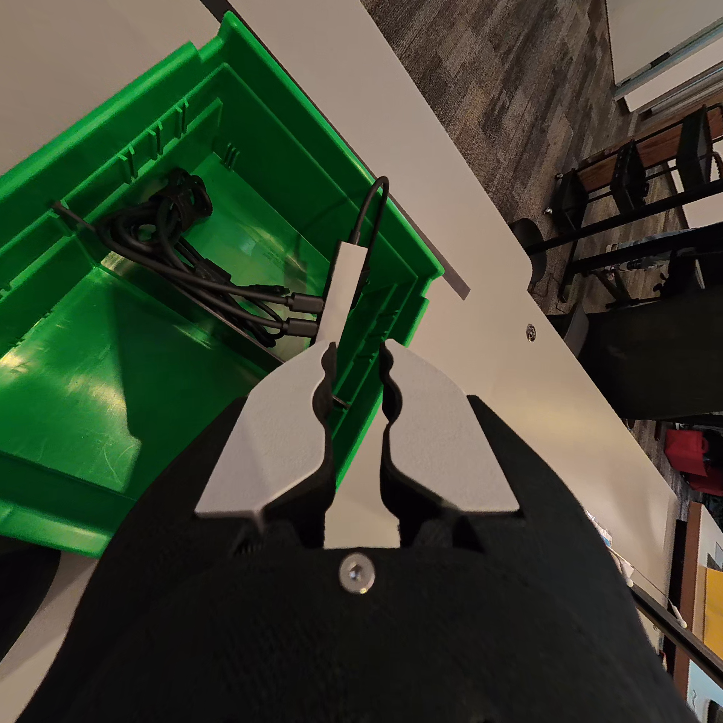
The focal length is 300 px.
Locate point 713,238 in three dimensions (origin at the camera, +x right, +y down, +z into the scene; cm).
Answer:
(185.5, -64.5, 159.7)

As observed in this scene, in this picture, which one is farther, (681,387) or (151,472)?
(681,387)

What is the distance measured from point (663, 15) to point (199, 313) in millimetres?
4430

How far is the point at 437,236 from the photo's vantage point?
410 millimetres

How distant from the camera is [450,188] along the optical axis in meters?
0.426

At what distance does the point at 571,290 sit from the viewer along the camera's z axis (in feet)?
7.099

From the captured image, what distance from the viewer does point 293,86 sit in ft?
0.625

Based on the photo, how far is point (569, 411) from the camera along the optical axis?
67.9 cm

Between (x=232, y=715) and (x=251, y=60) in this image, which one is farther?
(x=251, y=60)

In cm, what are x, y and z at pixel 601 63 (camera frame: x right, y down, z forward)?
(207.7, -258.3, 262.9)

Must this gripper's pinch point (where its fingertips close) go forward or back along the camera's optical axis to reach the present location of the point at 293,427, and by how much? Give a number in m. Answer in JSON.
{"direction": "back", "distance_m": 0.061}

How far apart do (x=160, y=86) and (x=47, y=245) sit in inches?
4.00

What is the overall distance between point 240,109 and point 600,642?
0.994ft

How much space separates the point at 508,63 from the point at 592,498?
2.418 m

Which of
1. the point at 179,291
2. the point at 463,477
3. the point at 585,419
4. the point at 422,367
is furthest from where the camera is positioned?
the point at 585,419

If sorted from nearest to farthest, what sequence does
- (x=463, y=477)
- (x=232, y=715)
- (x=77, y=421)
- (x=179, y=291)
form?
(x=232, y=715) → (x=463, y=477) → (x=179, y=291) → (x=77, y=421)

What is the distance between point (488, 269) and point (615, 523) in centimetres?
81.2

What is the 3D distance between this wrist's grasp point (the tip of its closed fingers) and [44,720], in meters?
0.125

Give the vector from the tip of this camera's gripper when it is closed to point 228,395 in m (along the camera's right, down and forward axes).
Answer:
(-0.112, 0.036, 0.112)

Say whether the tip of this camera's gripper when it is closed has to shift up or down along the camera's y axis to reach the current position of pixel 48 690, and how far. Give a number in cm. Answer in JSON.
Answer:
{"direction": "down", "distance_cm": 5.2}

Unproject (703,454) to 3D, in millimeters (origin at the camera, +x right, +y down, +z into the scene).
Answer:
(3449, 936, 3058)

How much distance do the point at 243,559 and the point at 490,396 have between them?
470 millimetres

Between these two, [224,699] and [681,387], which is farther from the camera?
[681,387]

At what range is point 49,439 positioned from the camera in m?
0.197

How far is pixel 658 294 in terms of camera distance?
3210 mm

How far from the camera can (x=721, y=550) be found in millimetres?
1224

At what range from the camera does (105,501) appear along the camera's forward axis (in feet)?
0.659
